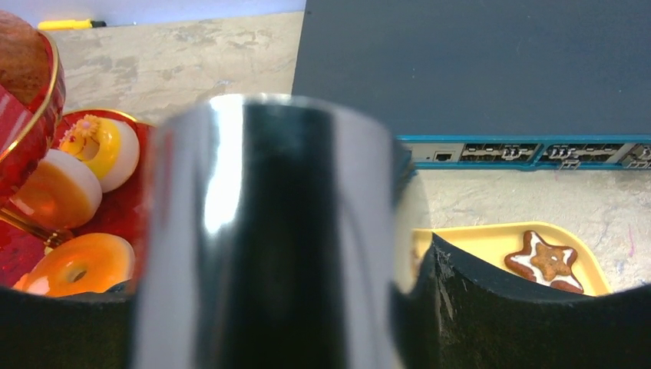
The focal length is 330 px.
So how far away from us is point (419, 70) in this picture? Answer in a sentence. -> In this image, the depth of point (419, 70) is roughly 0.309 meters.
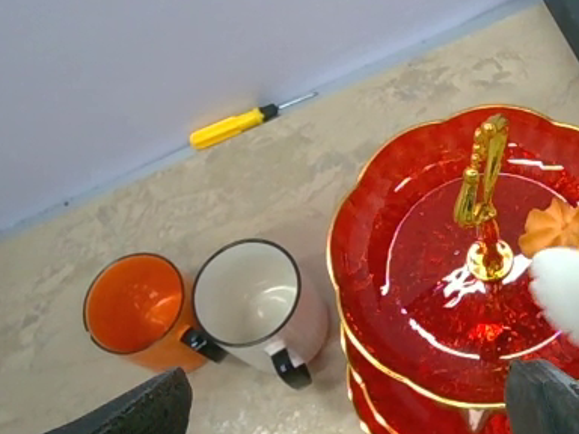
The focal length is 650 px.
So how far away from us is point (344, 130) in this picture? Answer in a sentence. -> In this image, the depth of point (344, 130) is roughly 0.667 meters.
